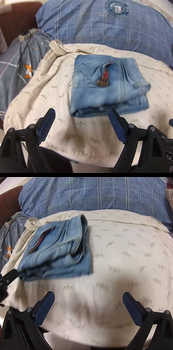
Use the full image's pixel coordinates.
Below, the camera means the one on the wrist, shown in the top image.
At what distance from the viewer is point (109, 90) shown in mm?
164

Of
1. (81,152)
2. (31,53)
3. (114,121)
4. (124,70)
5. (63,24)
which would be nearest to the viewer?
(114,121)

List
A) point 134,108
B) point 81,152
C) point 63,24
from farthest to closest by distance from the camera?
point 63,24
point 134,108
point 81,152

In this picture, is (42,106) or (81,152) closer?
(81,152)

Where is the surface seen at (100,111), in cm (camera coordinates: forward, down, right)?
(18.2, 5.6, 3.2)

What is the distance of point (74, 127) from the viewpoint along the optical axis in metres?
0.176

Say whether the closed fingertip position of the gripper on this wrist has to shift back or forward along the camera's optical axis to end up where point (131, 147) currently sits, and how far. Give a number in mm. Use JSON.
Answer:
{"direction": "back", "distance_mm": 86}

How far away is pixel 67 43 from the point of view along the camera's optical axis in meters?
0.452

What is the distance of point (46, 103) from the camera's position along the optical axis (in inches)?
8.50

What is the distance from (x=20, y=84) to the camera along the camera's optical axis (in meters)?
0.224

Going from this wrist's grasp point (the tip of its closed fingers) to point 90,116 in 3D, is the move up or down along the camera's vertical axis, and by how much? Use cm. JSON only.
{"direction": "down", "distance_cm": 3.9}

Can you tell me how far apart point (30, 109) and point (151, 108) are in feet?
1.228

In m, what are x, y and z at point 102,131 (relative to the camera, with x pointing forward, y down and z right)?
(0.172, 0.106, 0.040)

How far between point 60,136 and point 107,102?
0.130m

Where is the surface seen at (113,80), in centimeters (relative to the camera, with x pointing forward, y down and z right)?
(19.8, -1.6, 6.8)

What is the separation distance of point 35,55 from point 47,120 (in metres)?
0.360

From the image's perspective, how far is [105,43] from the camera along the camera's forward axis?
0.436 metres

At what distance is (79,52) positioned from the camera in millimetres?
409

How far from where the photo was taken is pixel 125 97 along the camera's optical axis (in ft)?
0.506

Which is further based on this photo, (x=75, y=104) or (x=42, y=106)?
(x=42, y=106)

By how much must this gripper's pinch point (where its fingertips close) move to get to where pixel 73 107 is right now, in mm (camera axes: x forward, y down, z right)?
(39, 8, -22)

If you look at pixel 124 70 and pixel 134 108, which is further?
pixel 124 70

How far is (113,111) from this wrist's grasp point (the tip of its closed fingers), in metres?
0.052

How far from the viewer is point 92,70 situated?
0.754 ft

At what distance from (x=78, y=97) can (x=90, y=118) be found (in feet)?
0.215

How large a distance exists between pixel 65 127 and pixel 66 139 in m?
0.029

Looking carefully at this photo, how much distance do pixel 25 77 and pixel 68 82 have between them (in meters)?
0.170
